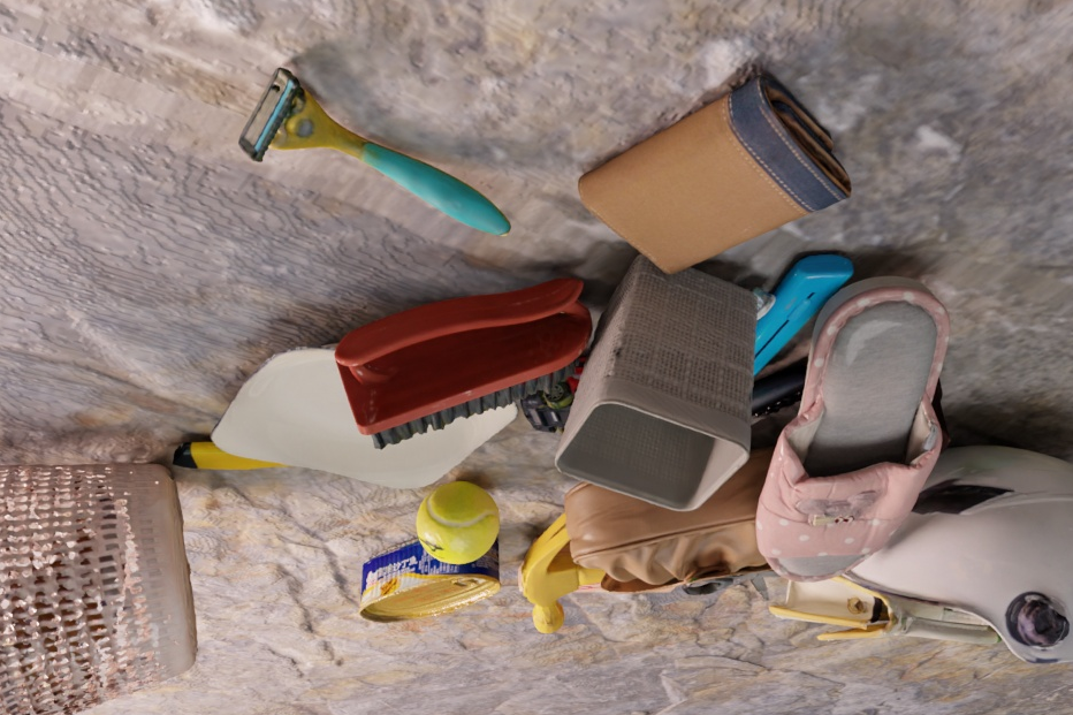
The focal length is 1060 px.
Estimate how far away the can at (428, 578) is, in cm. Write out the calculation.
Opposite edges: (361, 582), (499, 576)
Actual size across the view ≈ 12.7 cm
Size in pixels = √((499 − 361)² + (582 − 576)²) = 138 px
Depth = focal length × actual size / size in pixels = 1060 × 12.7 / 138 = 97.6 cm
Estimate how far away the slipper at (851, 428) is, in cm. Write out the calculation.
Opposite edges: (913, 280), (814, 580)
Actual size across the view ≈ 20.9 cm
Size in pixels = √((913 − 814)² + (580 − 280)²) = 316 px
Depth = focal length × actual size / size in pixels = 1060 × 20.9 / 316 = 70.1 cm
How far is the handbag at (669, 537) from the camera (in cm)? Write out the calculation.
Opposite edges: (569, 546), (757, 509)
Actual size across the view ≈ 15.3 cm
Size in pixels = √((757 − 569)² + (546 − 509)²) = 192 px
Depth = focal length × actual size / size in pixels = 1060 × 15.3 / 192 = 84.5 cm
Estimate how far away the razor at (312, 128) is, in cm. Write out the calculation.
Opposite edges: (269, 82), (507, 233)
Actual size across the view ≈ 13.5 cm
Size in pixels = √((507 − 269)² + (233 − 82)²) = 282 px
Depth = focal length × actual size / size in pixels = 1060 × 13.5 / 282 = 50.7 cm
